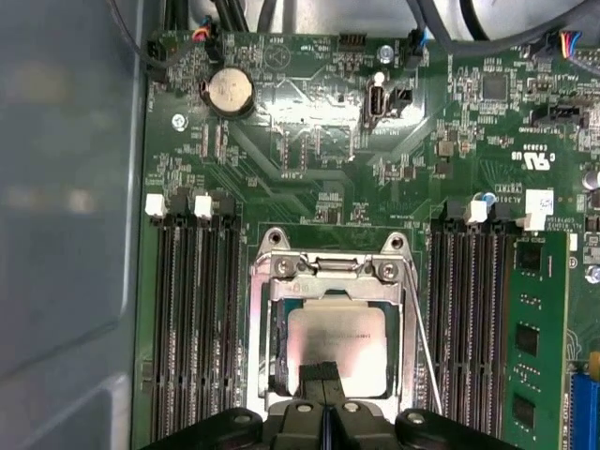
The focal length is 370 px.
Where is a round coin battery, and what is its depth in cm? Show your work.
Pixel: (230, 91)
Opposite edges: (200, 92), (254, 92)
Span in the image = 254 - 200 = 54 px
True span ≈ 2.5 cm
Distance from the camera = focal length · true span / span in the image = 370 · 2.5 / 54 = 17.1 cm
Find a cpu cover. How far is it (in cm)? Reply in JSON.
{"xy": [330, 279], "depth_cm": 16.4}
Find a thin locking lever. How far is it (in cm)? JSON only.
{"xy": [432, 380], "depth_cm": 16.7}
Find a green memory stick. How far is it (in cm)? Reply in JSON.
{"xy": [536, 328], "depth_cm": 14.8}
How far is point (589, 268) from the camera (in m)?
0.170
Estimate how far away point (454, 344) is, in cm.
16.7
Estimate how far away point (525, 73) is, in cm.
17.3
